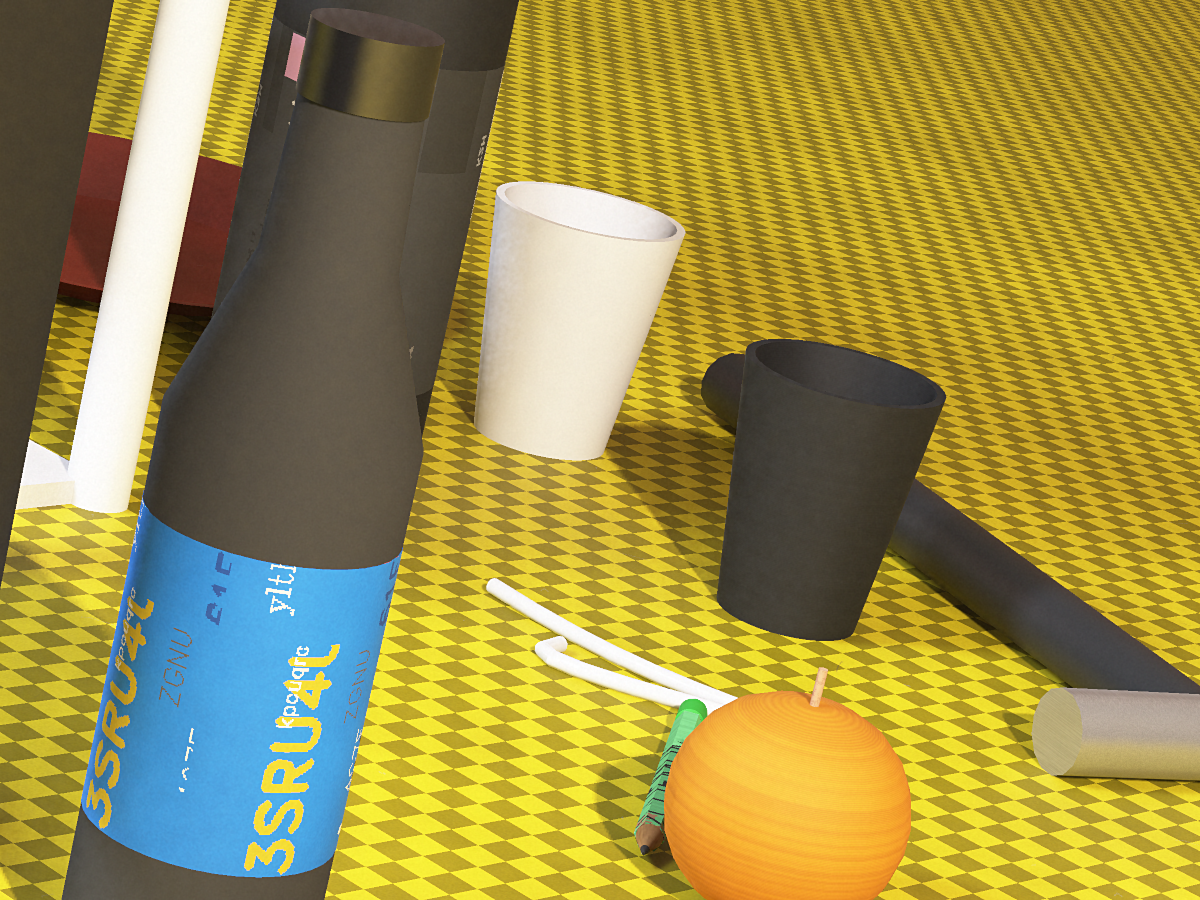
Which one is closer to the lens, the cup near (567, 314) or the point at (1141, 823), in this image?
the point at (1141, 823)

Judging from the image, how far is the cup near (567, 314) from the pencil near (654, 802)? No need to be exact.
0.33 m

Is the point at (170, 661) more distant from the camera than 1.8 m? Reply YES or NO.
NO

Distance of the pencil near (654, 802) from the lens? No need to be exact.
1.10 m

